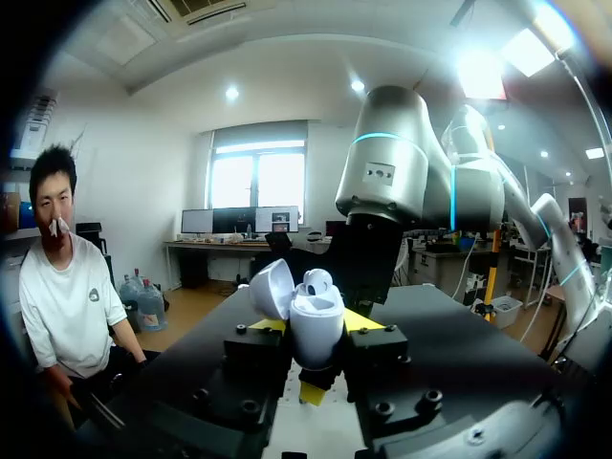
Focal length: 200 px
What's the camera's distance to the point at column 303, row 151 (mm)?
2891 mm
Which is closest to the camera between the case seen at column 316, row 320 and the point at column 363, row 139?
the case seen at column 316, row 320
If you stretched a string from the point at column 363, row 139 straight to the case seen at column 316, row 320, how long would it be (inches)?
7.2 in
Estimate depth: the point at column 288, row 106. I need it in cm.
233.1 cm
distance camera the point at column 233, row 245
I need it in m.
2.094 m
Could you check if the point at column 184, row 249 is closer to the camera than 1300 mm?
no
